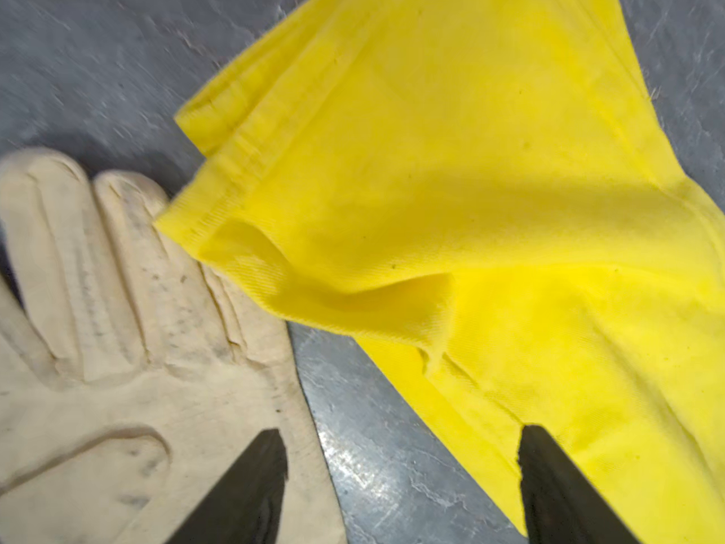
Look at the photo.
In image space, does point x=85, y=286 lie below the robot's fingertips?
no
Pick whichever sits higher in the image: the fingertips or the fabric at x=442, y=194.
the fabric at x=442, y=194
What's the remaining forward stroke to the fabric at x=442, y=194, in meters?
approx. 0.122m
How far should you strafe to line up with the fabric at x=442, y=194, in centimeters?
right by 2.6cm
